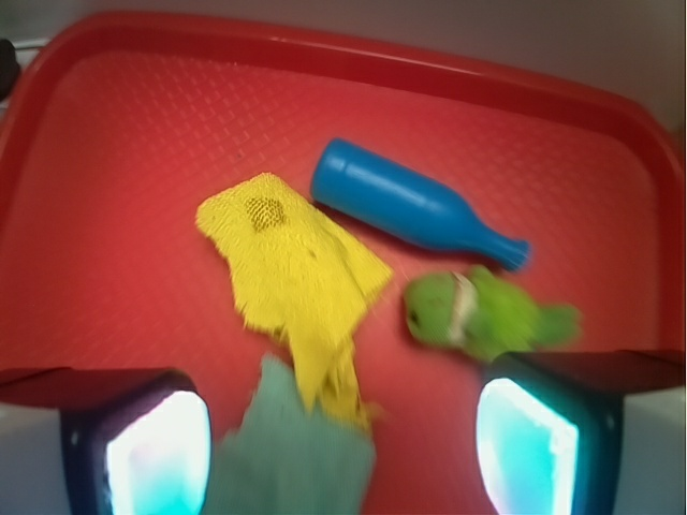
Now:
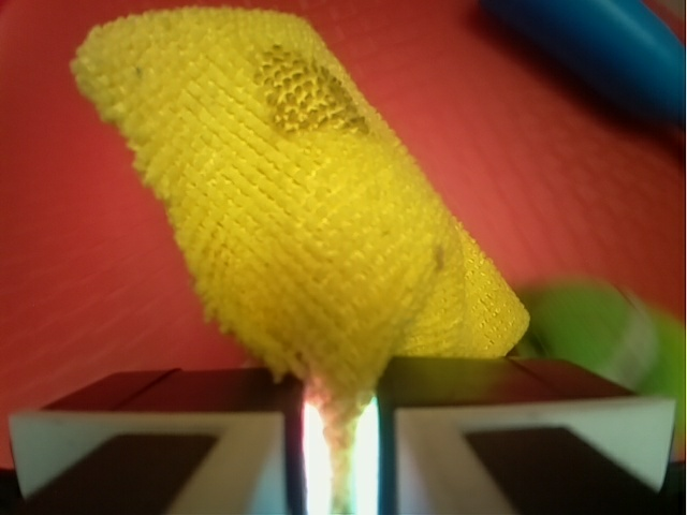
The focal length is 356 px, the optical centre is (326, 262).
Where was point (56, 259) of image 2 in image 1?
[111, 309]
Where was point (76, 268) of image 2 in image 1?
[128, 313]
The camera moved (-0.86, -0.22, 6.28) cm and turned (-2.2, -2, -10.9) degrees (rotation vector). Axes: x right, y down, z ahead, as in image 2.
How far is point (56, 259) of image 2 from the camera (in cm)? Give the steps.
Match in image 1: (111, 309)
Lens distortion: too large to triangulate
Estimated depth ≈ 13.1 cm
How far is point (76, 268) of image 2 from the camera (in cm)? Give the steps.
Match in image 1: (128, 313)
Lens distortion: too large to triangulate
Estimated depth ≈ 13.1 cm
